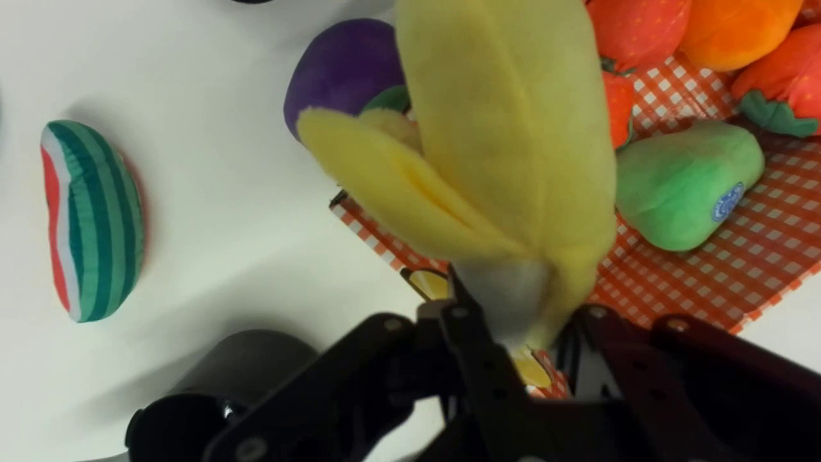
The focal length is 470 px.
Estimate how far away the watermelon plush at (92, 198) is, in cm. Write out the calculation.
Physical span ≈ 12.5 cm
Edges: (86, 126), (104, 317)
Apparent span = √((104 − 86)² + (317 − 126)²) = 192 px
Depth = focal length × physical span ÷ apparent span = 470 × 12.5 ÷ 192 = 30.6 cm
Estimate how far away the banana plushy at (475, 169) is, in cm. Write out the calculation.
Physical span ≈ 7.0 cm
Edges: (405, 241), (595, 47)
Apparent span = √((595 − 405)² + (241 − 47)²) = 272 px
Depth = focal length × physical span ÷ apparent span = 470 × 7.0 ÷ 272 = 12.1 cm
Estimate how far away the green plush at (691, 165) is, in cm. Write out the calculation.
Physical span ≈ 7.5 cm
Edges: (635, 228), (728, 124)
Apparent span = √((728 − 635)² + (228 − 124)²) = 140 px
Depth = focal length × physical span ÷ apparent span = 470 × 7.5 ÷ 140 = 25.2 cm
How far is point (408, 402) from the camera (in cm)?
12.2
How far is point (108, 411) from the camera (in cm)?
36.9
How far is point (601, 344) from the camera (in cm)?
10.7
